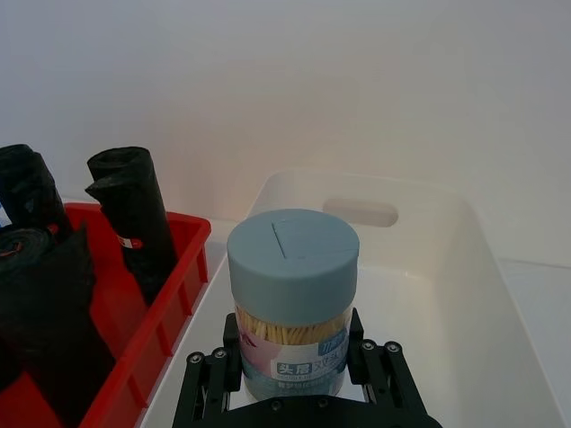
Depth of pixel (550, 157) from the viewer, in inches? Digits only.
14.0
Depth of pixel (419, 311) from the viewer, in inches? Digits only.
14.1
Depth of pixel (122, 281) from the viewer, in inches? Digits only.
15.5
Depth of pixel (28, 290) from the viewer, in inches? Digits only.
7.2
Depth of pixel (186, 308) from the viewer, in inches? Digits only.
13.6
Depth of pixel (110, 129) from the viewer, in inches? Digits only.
17.5
